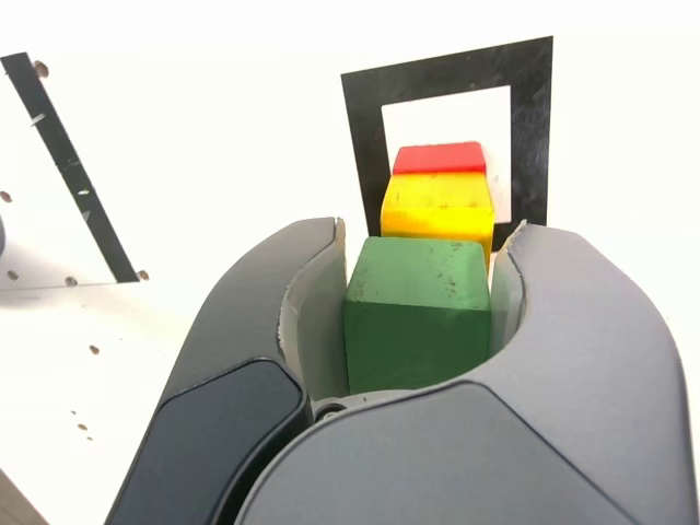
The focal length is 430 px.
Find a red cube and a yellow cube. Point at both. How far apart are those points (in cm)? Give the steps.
Red cube: at (440, 160), depth ≈ 19.4 cm
Yellow cube: at (438, 216), depth ≈ 15.2 cm
Difference in the image plane ≈ 3.2 cm
Depth difference = 19.4 - 15.2 = 4.2 cm
Total distance = sqrt(difference in the image plane^2 + depth difference^2) = sqrt(3.2^2 + 4.2^2) = 5.3 cm
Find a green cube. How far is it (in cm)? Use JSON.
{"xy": [416, 308], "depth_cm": 11.4}
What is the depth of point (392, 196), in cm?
16.6
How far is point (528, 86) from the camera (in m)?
0.197
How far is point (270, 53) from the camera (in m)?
0.210
